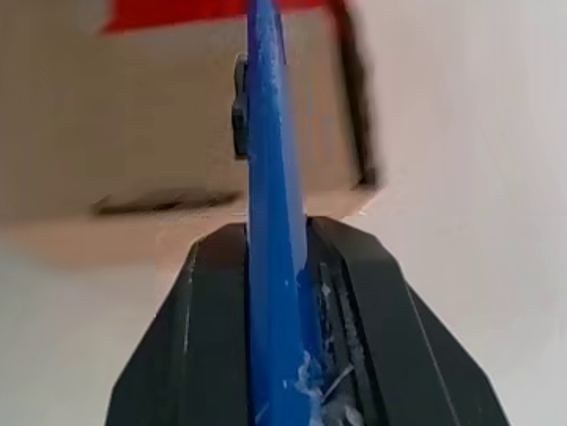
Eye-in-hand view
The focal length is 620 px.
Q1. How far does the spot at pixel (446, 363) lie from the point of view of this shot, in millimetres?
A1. 65 mm

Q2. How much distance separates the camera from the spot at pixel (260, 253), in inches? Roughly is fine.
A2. 3 in

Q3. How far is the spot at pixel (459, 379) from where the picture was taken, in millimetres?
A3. 64 mm

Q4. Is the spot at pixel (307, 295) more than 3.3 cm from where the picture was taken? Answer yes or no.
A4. yes

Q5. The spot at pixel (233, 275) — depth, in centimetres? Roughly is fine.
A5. 7 cm

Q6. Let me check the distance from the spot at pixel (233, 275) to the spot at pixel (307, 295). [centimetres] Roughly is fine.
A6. 1 cm

